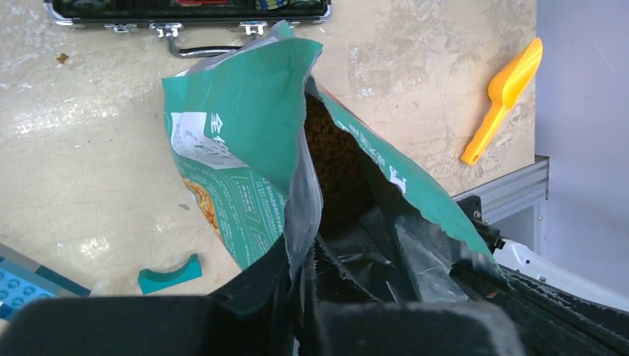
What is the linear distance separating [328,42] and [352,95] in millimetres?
82

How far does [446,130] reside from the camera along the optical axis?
22.04 inches

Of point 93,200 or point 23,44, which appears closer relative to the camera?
point 23,44

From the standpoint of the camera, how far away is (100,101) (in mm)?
364

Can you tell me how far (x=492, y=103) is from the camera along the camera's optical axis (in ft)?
1.914

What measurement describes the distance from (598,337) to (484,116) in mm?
559

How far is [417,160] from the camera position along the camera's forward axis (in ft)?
1.808

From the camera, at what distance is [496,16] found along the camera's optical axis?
54.2 cm

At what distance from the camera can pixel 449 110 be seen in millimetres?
552

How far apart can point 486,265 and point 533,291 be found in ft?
0.058

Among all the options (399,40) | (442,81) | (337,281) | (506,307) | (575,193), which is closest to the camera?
(337,281)

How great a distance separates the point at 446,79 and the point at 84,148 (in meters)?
0.534

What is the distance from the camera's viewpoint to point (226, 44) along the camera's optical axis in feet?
1.306

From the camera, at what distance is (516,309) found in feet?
0.372

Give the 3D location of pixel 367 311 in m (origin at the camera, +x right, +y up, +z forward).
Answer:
(0.005, -0.014, 0.033)

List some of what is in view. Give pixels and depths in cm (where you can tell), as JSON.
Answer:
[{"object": "kibble", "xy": [334, 171]}, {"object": "scoop", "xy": [504, 96], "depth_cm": 53.5}]

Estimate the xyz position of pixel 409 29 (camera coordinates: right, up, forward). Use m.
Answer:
(0.138, 0.233, 0.487)
